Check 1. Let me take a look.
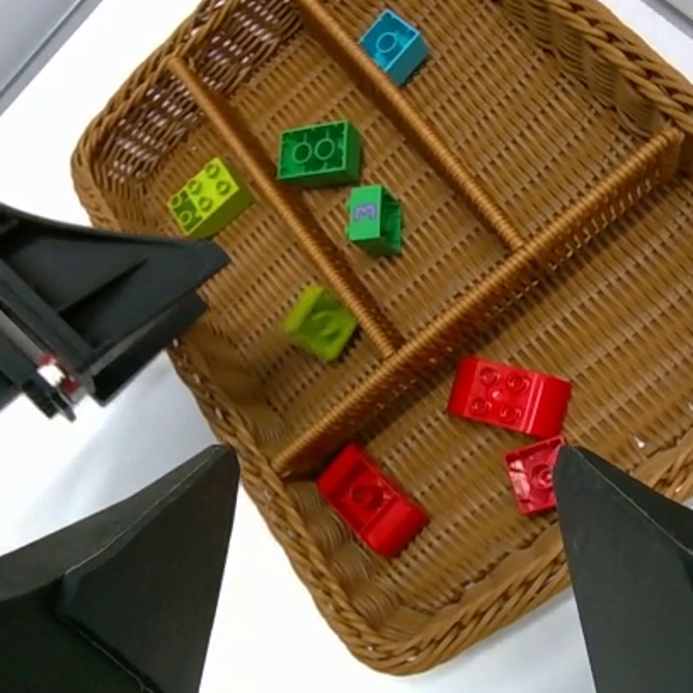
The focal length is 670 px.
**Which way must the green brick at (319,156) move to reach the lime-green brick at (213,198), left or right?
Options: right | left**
left

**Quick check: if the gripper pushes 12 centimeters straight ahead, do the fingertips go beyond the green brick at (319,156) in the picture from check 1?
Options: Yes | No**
No

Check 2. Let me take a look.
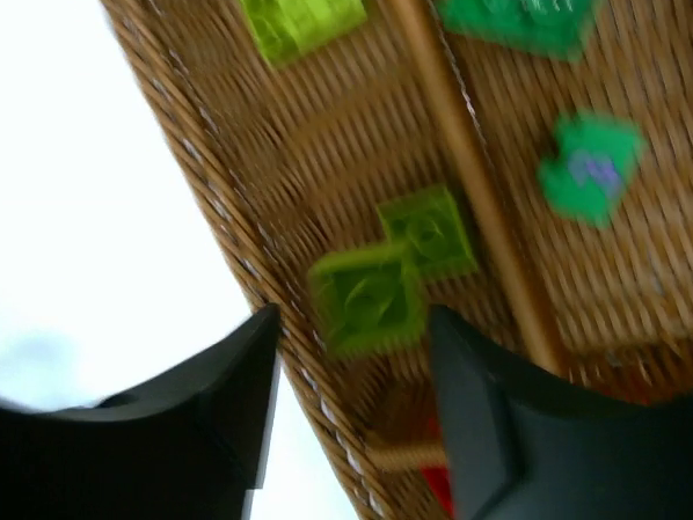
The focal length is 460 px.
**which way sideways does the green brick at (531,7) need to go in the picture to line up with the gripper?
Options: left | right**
left

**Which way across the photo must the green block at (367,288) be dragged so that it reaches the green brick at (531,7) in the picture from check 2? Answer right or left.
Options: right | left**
right

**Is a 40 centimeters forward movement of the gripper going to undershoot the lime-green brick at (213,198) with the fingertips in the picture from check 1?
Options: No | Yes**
No

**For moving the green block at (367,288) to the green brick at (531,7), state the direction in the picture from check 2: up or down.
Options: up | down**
up

